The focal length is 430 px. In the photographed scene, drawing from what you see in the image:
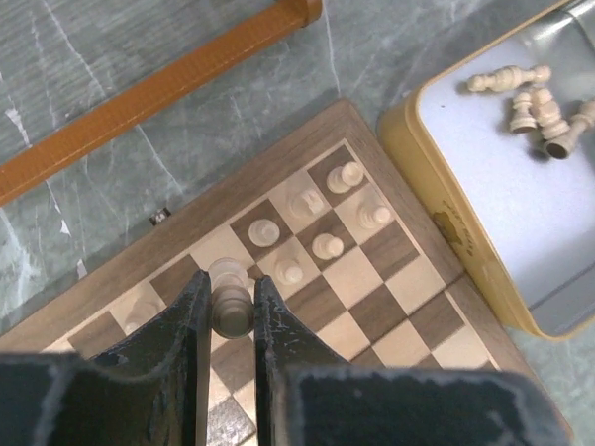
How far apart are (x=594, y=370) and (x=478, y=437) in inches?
15.48

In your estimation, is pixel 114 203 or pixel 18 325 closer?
pixel 18 325

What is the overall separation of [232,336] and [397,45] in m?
0.267

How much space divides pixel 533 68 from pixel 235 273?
28.3 cm

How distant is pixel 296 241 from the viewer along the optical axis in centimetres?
27.9

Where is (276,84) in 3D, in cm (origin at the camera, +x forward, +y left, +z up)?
(30.4, 1.5, 9.8)

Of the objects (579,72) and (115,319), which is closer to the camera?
(115,319)

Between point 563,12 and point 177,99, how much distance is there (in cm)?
29.7

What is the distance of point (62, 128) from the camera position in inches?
10.75

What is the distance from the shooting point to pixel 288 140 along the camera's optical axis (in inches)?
11.00

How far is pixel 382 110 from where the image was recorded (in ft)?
1.048

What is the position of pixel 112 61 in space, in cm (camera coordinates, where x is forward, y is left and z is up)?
(28.1, 12.6, 11.0)

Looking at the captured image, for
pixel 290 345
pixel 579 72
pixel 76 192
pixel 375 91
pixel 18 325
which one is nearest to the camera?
pixel 290 345

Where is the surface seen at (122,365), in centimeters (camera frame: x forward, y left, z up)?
(6.9, 2.9, -2.4)

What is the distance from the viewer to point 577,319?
11.25 inches

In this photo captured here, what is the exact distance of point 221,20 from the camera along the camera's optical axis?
0.296m

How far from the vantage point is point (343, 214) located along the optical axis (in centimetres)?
28.5

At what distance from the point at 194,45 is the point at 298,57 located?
7.4 cm

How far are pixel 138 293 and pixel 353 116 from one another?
181mm

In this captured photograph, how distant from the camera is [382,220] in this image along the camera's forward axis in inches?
10.39

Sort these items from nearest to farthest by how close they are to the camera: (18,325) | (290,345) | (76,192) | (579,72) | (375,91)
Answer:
(290,345), (18,325), (76,192), (375,91), (579,72)

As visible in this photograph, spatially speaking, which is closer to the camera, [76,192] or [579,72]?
[76,192]

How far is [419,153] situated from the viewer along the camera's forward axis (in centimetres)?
27.8
